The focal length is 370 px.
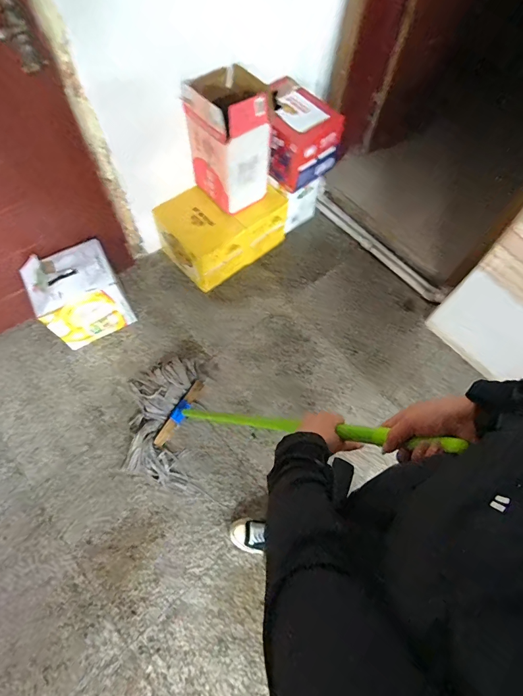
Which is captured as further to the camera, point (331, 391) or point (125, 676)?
point (331, 391)

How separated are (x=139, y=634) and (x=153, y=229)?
149.3 cm

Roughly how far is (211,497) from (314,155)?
4.485 feet

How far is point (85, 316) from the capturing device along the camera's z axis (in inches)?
53.80

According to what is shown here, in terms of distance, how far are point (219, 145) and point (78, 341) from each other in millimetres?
909

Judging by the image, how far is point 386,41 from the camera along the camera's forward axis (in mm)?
1599

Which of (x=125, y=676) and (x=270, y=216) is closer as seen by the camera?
(x=125, y=676)

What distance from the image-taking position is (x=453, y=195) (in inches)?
72.14

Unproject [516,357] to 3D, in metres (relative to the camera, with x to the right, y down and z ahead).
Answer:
(0.925, 0.035, 1.352)

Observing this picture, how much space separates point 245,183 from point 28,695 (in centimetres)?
182.3

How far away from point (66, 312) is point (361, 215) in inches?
58.86

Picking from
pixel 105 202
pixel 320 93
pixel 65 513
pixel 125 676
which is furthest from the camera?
pixel 320 93

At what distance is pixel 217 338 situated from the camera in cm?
160.0

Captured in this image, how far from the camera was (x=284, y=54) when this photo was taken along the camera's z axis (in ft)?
5.205

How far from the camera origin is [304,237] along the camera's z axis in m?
1.860

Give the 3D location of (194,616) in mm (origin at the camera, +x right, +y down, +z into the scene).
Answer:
(-212, 852, 1179)

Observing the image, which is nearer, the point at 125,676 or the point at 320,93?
the point at 125,676

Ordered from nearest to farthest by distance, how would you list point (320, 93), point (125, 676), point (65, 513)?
point (125, 676) → point (65, 513) → point (320, 93)

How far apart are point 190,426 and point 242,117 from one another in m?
1.077

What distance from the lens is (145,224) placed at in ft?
5.331

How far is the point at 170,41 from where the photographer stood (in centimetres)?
152.3

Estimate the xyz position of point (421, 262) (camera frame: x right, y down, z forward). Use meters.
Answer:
(0.791, -0.421, 1.836)

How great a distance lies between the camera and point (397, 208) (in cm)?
193.8
